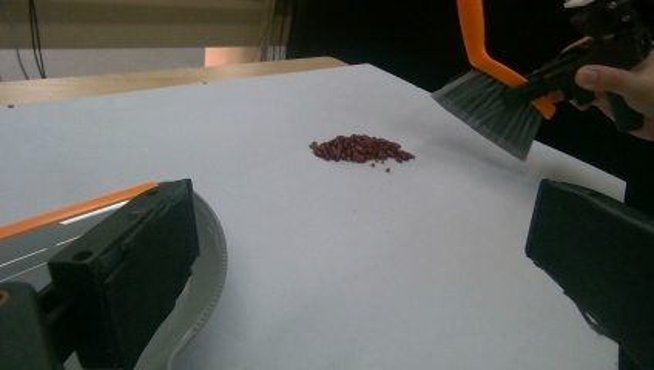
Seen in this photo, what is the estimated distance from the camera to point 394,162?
0.391m

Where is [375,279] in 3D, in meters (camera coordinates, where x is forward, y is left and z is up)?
(0.240, -0.035, -0.068)

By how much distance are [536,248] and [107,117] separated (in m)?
0.373

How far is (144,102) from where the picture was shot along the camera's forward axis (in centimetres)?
37.0

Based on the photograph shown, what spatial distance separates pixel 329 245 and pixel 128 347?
20.1 cm

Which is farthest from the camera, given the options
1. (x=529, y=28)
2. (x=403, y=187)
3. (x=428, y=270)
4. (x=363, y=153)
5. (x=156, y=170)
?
(x=529, y=28)

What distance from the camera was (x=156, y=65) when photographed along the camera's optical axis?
1.518 meters

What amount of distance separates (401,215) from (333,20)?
123.7cm

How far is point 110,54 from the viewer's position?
4.459ft

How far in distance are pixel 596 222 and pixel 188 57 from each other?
180.0 centimetres

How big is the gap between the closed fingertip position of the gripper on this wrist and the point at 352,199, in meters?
0.201

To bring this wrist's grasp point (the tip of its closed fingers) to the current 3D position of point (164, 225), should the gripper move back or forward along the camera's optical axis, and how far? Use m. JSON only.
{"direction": "back", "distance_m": 0.040}

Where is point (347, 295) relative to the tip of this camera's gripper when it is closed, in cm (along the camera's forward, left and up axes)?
(11.2, -0.4, -7.2)

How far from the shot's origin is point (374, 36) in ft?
3.890

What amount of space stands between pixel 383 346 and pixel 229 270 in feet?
0.351

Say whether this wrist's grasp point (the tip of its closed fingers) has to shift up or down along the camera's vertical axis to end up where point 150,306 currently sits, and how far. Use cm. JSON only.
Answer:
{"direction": "down", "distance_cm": 2.2}

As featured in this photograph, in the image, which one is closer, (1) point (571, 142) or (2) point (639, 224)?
(2) point (639, 224)

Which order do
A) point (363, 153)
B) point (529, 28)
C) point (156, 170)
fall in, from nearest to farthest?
point (156, 170) → point (363, 153) → point (529, 28)

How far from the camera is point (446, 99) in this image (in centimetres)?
41.1

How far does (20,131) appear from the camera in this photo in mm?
281

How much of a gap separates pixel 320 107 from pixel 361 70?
0.261m

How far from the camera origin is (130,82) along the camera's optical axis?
16.76 inches

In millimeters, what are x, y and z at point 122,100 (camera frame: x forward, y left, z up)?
(363, 223, 92)

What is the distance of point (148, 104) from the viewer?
0.370m

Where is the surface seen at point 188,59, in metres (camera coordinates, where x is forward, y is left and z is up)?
(1.608, 0.665, 0.607)

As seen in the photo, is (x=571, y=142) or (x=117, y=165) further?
(x=571, y=142)

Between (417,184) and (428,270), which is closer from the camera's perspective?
(428,270)
